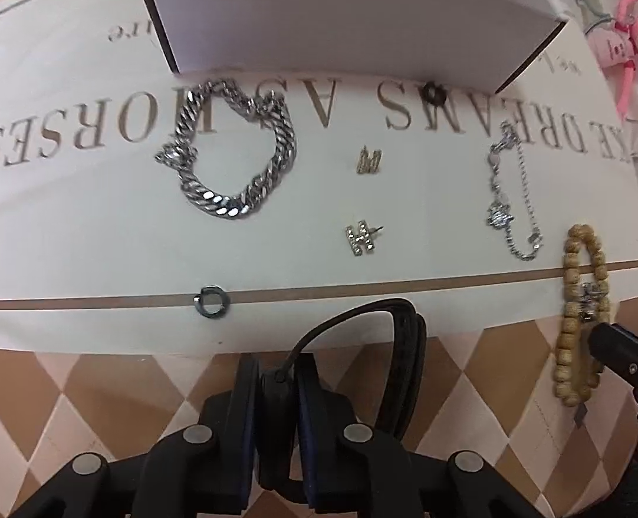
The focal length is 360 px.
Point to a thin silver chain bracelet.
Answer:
[510, 200]

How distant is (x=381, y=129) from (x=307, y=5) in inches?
2.64

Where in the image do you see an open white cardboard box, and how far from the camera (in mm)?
(329,17), 129 mm

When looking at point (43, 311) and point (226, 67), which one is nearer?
point (43, 311)

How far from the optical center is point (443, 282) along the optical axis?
155 mm

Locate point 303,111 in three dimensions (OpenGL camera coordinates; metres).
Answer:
(-0.006, 0.068, -0.158)

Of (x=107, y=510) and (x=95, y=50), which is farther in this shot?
(x=95, y=50)

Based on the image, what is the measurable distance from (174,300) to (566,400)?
21.0cm

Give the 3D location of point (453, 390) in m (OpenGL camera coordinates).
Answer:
(0.062, -0.058, -0.149)

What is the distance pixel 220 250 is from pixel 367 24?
11.8cm

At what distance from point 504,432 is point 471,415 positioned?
0.026 meters

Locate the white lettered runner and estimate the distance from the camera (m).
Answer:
(35, 223), 0.132 m

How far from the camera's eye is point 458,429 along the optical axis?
5.76 inches

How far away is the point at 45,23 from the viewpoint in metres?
0.148

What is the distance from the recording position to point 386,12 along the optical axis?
12.6cm

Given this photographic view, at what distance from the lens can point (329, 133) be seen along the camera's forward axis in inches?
6.22

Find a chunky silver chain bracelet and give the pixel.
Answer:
(234, 152)

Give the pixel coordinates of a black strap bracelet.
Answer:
(406, 340)

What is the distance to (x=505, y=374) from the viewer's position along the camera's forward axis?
0.504 feet

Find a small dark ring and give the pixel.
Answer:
(433, 93)

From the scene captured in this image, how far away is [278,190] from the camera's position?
150 millimetres

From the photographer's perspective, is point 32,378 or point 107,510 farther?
point 32,378

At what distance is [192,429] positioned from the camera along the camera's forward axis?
0.257 feet
